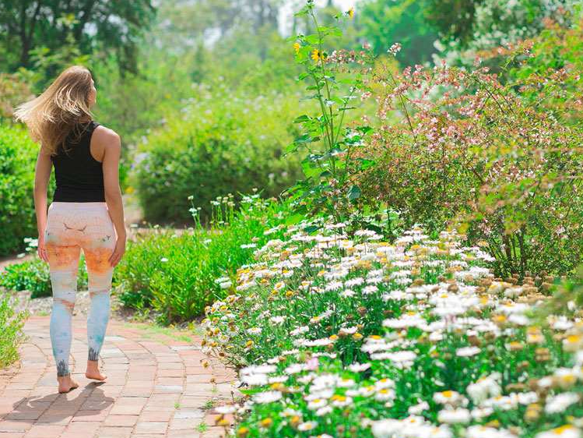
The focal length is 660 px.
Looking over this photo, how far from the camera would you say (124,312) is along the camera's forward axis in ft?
21.3

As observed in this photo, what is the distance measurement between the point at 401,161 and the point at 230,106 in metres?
8.71

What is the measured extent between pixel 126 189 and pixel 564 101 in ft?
33.8

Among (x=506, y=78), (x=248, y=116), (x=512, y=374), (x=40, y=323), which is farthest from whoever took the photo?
(x=248, y=116)

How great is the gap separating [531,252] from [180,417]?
8.93 feet

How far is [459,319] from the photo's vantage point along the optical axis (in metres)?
2.86

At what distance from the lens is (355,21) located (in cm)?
6049

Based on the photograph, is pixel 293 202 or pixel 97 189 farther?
pixel 293 202

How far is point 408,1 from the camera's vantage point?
14787 millimetres

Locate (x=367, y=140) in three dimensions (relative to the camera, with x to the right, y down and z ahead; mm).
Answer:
(612, -633, 5334)

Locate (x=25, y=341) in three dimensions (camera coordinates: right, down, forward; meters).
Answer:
(-1.87, 0.87, 4.74)

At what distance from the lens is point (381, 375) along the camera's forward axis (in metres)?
2.79

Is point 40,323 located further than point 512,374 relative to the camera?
Yes

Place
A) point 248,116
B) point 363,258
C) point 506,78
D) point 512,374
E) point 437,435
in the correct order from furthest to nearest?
point 248,116, point 506,78, point 363,258, point 512,374, point 437,435

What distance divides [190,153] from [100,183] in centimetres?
786

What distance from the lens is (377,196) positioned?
16.7 feet

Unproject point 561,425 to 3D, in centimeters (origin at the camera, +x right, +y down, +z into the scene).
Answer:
(93, 71, 221)

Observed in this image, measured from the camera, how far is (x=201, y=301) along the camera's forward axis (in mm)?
5900

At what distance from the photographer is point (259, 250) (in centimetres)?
474

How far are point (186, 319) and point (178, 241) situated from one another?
1303 mm

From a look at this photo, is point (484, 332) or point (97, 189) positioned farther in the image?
point (97, 189)

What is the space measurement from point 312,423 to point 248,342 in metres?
1.42

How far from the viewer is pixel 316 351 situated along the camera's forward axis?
336 cm
